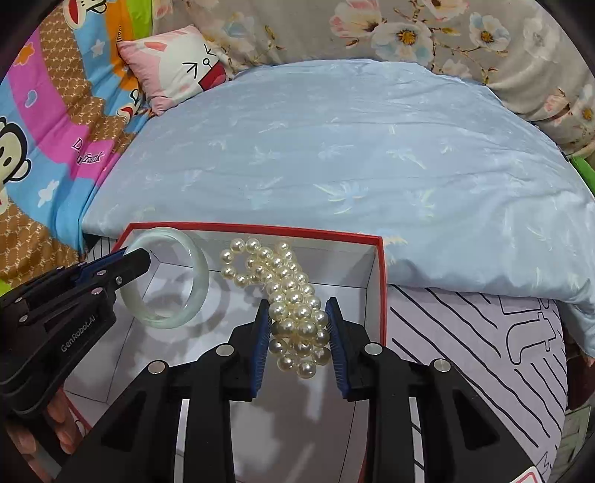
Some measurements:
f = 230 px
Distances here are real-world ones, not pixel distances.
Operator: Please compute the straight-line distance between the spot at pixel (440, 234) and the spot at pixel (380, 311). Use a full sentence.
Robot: The distance from the spot at pixel (440, 234) to the spot at pixel (380, 311) is 10.6cm.
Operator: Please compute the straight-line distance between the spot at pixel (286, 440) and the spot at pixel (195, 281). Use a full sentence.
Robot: The distance from the spot at pixel (286, 440) to the spot at pixel (195, 281) is 12.8cm.
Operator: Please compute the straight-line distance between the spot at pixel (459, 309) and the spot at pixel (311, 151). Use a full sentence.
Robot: The distance from the spot at pixel (459, 309) to the spot at pixel (311, 151) is 23.3cm.
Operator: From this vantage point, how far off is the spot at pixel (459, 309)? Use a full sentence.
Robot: Measured from the camera, the spot at pixel (459, 309) is 15.7cm away.
